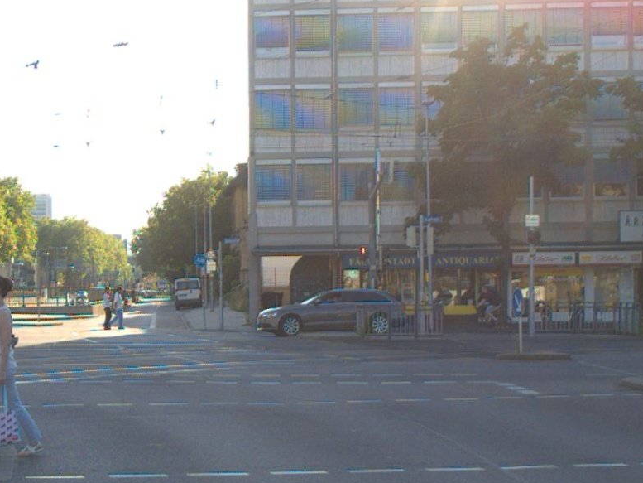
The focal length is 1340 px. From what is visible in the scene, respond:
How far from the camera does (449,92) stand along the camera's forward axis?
53.3m

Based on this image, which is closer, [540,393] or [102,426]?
[102,426]

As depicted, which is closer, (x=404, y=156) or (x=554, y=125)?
(x=554, y=125)

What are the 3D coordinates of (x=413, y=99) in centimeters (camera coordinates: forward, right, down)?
(5876, 392, -586)

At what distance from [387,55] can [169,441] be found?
4682cm

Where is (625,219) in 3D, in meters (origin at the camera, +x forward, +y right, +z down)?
(57.20, 12.53, -0.81)

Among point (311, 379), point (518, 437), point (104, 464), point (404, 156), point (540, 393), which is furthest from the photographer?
point (404, 156)

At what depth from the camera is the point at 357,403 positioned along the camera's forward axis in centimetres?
1784

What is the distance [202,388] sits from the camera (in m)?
20.0

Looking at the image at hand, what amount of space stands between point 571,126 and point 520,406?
42.8 m

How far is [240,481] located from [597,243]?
47770 mm

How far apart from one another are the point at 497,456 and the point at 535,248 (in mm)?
45553

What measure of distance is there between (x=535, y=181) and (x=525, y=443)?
144 feet

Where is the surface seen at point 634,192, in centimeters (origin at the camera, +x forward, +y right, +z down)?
(5893, 1328, -194)

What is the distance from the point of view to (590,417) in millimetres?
16214

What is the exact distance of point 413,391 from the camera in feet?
64.4

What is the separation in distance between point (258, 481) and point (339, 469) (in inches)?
39.7

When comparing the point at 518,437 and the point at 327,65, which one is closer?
the point at 518,437

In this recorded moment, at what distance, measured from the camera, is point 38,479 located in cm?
1044

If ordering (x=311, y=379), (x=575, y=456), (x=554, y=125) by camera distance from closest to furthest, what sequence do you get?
(x=575, y=456) → (x=311, y=379) → (x=554, y=125)

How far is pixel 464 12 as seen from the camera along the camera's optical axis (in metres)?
58.9

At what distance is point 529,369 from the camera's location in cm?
2420

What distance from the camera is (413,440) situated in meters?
13.8
